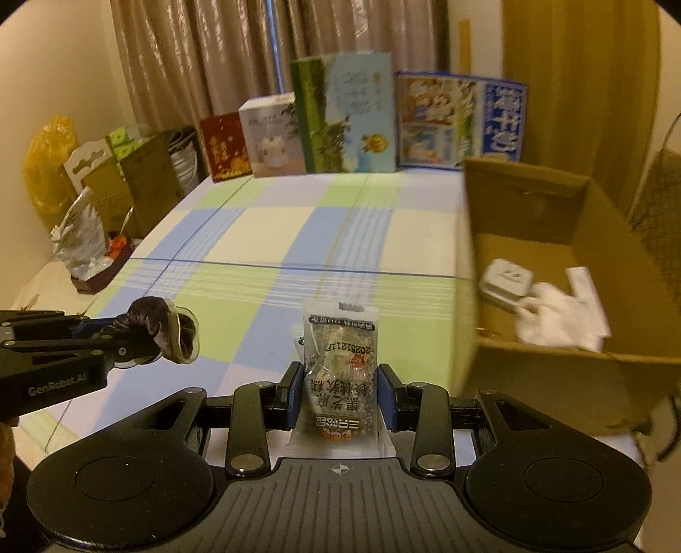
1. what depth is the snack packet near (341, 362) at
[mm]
134
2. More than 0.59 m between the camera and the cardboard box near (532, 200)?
no
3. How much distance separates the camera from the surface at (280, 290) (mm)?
428
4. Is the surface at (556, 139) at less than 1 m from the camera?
yes
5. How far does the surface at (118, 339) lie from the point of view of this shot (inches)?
6.0
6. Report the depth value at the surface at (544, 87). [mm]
518
